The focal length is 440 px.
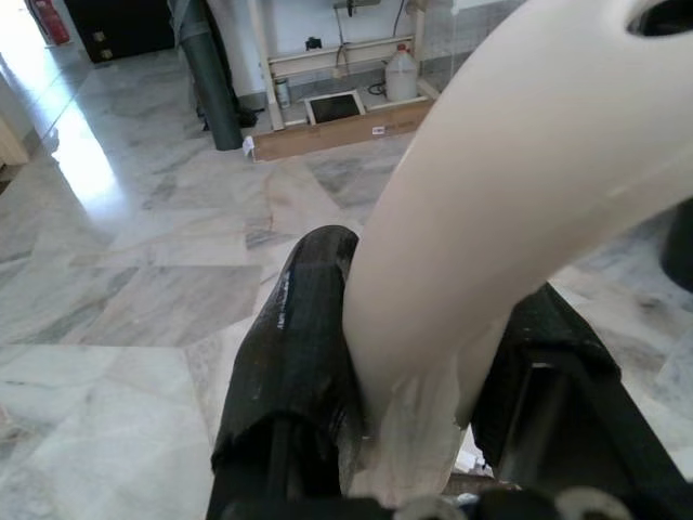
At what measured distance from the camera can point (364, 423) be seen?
0.068 m

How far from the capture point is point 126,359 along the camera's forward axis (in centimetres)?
106.9

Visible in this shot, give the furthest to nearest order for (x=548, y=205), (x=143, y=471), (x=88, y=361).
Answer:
1. (x=88, y=361)
2. (x=143, y=471)
3. (x=548, y=205)

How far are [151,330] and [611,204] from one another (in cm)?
122.4

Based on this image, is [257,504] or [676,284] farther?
[676,284]

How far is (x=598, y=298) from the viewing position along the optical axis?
1075mm

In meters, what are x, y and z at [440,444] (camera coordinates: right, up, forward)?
(0.016, -0.033, 0.075)

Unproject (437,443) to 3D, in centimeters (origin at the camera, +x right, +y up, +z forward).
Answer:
(1.5, -3.2, 7.4)

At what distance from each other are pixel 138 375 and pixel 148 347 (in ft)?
0.271

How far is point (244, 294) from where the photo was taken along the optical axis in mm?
1204

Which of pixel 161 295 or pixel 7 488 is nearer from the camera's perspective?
pixel 7 488

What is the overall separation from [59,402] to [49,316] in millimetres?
323

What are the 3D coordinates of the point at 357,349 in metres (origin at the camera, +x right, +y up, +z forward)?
(0.001, -0.014, 0.063)

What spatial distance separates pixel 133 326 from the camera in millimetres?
1149

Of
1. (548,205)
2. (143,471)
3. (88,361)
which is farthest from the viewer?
(88,361)

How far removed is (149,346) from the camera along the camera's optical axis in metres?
1.091

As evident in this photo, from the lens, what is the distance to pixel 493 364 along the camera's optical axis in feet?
0.228

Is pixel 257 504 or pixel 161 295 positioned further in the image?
pixel 161 295

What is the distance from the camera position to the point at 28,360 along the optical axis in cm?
109.8

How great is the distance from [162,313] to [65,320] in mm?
278

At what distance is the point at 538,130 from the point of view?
0.057m

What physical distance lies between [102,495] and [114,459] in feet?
0.215

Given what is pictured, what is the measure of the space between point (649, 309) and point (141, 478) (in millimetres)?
1169
